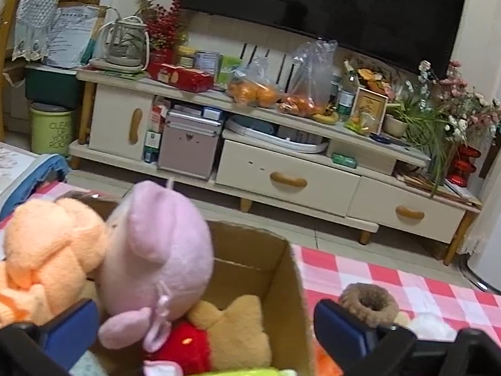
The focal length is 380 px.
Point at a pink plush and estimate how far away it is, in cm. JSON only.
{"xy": [160, 261], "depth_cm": 22.8}
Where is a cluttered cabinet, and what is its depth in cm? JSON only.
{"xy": [287, 174], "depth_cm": 136.0}
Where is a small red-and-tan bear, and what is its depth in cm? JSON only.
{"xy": [211, 342], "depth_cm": 25.8}
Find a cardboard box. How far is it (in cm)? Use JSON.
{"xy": [292, 286], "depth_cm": 28.0}
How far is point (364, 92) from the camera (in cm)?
133.3
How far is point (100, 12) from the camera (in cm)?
145.6
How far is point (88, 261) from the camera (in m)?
0.233
